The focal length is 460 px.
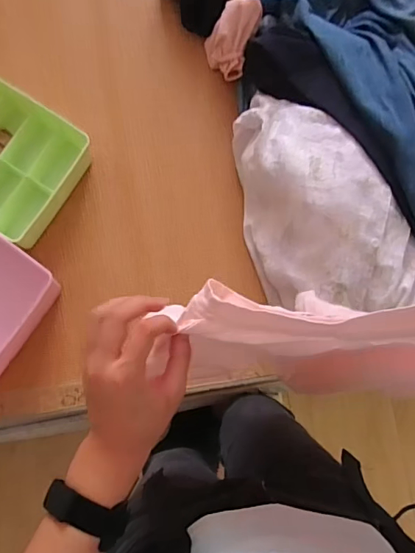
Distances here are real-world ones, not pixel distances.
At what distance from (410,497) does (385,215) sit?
3.040 ft

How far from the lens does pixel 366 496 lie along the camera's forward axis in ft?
1.75

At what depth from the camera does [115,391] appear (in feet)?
1.04

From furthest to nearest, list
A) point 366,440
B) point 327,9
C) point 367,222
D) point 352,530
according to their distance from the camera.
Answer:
point 366,440 > point 327,9 > point 367,222 > point 352,530

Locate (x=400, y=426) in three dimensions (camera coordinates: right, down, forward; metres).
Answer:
(0.556, 0.436, 1.327)

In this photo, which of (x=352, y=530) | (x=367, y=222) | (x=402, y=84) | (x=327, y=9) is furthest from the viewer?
(x=327, y=9)

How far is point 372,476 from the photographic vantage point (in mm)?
1338

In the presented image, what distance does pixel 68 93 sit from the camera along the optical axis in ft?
3.02

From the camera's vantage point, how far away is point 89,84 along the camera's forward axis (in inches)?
36.51

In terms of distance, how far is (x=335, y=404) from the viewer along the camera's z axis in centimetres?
140.6

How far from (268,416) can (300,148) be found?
45.2 centimetres

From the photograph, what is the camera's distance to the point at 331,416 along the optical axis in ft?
4.60

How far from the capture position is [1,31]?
3.073ft

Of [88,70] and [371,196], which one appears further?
[88,70]

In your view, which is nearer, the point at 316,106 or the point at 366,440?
the point at 316,106

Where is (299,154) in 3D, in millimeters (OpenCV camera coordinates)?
(155, -204, 807)

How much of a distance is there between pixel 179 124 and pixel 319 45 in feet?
0.92

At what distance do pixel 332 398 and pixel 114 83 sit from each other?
3.498 ft

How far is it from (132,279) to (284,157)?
1.141 feet

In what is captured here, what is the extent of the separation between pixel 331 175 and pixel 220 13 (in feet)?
1.26

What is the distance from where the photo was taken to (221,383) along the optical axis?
2.749ft

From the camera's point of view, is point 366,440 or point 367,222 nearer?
point 367,222

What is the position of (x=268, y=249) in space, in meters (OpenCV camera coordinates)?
(0.109, -0.046, 0.851)
